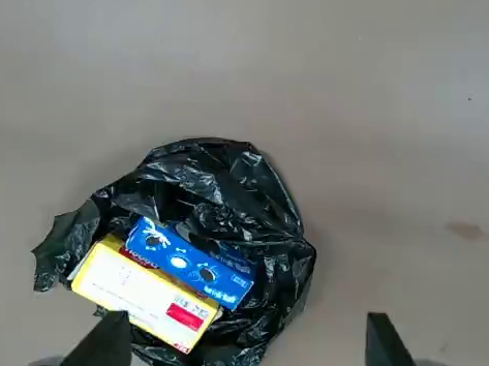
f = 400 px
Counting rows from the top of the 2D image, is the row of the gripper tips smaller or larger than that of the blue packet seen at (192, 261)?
Larger
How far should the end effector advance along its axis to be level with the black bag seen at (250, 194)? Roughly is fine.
Roughly 13 inches
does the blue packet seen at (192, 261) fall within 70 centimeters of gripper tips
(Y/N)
Y
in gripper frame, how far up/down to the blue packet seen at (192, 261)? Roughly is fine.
4 inches down
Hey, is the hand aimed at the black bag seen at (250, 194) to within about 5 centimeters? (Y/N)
Y
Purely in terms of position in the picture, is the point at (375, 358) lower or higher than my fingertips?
Lower
